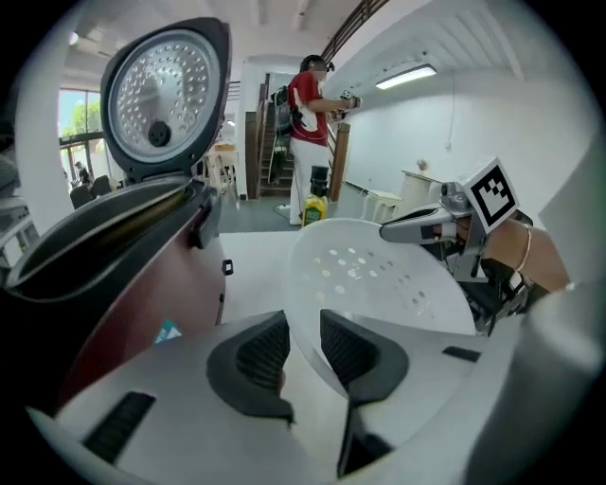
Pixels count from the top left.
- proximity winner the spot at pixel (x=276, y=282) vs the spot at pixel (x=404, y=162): The spot at pixel (x=276, y=282).
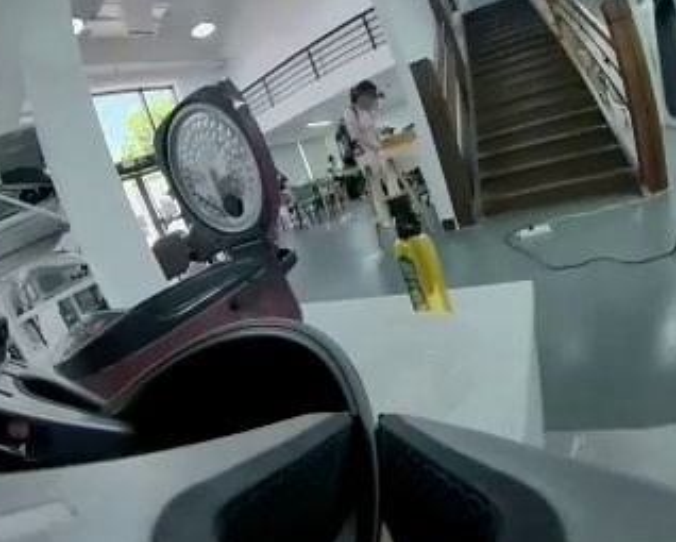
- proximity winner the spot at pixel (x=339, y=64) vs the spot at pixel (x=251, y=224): The spot at pixel (x=251, y=224).
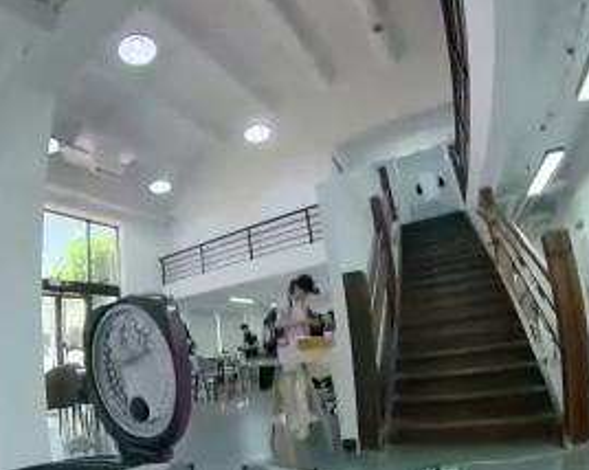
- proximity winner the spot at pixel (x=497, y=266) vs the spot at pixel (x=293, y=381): The spot at pixel (x=293, y=381).
